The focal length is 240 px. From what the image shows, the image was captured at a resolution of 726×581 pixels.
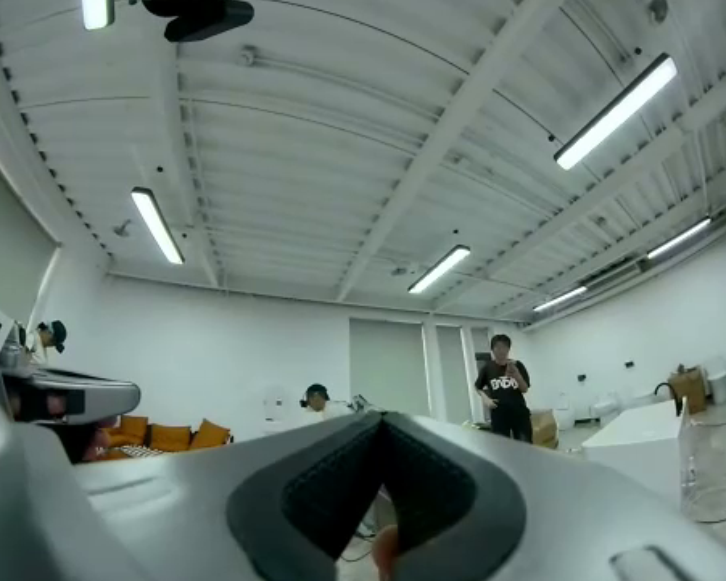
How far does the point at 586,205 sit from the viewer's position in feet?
6.265

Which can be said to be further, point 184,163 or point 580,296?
point 580,296

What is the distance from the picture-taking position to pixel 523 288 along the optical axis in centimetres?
405.1

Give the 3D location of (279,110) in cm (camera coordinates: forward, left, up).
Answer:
(142.1, 59.3, 123.3)

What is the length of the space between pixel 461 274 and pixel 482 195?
160.6cm

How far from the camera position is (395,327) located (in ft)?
14.673

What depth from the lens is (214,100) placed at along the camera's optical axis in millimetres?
1289

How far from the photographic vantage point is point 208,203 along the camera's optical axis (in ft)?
7.093

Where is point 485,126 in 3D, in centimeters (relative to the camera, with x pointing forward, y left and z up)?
(148.7, -89.4, 124.4)

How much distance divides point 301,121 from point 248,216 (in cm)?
123.0

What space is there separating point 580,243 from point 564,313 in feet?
6.850

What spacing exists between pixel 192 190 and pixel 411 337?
4.023 metres

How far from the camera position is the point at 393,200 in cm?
214.4

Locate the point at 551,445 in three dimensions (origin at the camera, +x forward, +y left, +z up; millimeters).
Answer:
(2663, -2801, -2354)

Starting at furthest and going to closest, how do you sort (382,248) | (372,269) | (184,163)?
1. (372,269)
2. (382,248)
3. (184,163)

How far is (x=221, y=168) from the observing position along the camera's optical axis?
1826 mm

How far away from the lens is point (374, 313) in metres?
4.342

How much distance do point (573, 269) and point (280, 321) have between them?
16.465 feet

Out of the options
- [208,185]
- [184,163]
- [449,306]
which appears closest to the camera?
[184,163]

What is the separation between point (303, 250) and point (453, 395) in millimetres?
3782

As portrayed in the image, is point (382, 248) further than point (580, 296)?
No

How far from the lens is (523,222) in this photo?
8.099 feet

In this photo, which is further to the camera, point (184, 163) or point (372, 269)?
point (372, 269)
